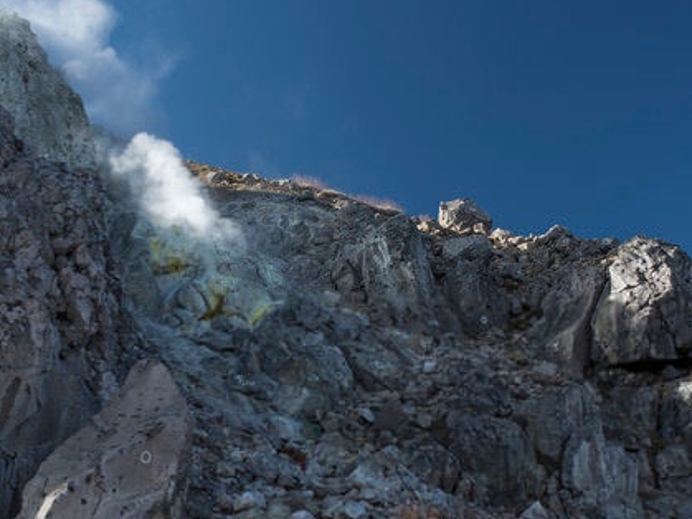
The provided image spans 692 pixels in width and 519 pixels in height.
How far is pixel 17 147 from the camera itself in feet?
51.2

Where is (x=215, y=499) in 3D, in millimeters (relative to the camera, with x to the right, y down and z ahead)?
(-1967, 3639, 12092)

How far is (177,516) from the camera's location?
11.2 m

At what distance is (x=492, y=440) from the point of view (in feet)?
55.0

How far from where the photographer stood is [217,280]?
20.7 meters

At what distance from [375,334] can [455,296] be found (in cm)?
351

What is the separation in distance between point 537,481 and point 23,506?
1004cm

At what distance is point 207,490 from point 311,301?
8.96 meters

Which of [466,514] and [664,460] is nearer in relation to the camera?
[466,514]

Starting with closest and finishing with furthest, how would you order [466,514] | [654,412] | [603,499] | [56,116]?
[466,514]
[603,499]
[654,412]
[56,116]

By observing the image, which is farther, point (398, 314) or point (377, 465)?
point (398, 314)

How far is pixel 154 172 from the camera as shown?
25600 millimetres

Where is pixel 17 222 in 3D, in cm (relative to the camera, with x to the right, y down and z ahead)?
(-564, -65, 1358)

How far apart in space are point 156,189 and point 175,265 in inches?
183

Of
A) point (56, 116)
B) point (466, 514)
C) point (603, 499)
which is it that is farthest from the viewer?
point (56, 116)

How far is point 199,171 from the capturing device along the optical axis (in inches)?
1172

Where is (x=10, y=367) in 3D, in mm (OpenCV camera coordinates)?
(-5088, 1636, 11885)

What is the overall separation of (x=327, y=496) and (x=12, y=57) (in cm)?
1794

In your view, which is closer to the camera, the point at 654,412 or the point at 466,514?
the point at 466,514

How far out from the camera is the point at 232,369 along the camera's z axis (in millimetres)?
17835

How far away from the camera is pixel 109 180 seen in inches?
957

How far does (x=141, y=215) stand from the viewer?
76.2ft

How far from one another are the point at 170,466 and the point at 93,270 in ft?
15.3
